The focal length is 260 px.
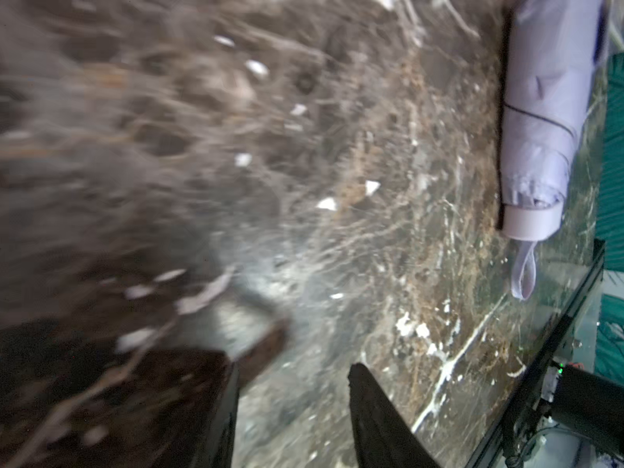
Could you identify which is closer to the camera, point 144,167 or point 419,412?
point 144,167

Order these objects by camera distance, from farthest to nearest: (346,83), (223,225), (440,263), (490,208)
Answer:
(490,208)
(440,263)
(346,83)
(223,225)

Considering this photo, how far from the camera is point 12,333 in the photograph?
2.29 inches

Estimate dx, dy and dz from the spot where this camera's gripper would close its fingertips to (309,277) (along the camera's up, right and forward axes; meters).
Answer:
(0.031, 0.007, 0.017)

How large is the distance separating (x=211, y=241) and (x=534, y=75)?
22.3 centimetres

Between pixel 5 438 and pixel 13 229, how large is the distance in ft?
0.16

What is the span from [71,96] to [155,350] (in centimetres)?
7.0

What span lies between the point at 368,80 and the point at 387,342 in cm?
12.7

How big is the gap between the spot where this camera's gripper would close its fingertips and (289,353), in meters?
0.02

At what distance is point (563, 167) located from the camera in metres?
0.20

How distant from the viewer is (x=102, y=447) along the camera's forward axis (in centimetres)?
7.3

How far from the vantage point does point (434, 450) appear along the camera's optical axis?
20.8 centimetres

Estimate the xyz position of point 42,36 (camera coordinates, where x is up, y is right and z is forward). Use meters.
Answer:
(0.043, -0.063, 0.055)

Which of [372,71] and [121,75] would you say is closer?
[121,75]

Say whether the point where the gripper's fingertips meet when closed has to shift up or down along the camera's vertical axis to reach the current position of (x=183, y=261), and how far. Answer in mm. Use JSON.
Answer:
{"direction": "up", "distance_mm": 40}

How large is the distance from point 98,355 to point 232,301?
0.04 meters

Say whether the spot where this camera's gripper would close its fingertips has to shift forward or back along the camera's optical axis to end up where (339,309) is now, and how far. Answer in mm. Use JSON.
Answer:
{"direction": "forward", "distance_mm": 30}

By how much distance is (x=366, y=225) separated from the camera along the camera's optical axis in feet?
0.43

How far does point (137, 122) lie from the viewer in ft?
0.22

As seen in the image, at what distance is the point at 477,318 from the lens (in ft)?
0.73

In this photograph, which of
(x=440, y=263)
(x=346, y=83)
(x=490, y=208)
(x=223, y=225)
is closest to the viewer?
(x=223, y=225)

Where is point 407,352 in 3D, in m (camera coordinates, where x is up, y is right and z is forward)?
(-0.068, 0.057, 0.167)

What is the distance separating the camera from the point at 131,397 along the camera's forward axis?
7.6 centimetres

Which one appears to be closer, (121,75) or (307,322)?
(121,75)

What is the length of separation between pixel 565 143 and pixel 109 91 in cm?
25.3

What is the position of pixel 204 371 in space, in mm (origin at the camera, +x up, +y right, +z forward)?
(-45, -38, 90)

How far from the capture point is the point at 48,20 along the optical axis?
0.181 feet
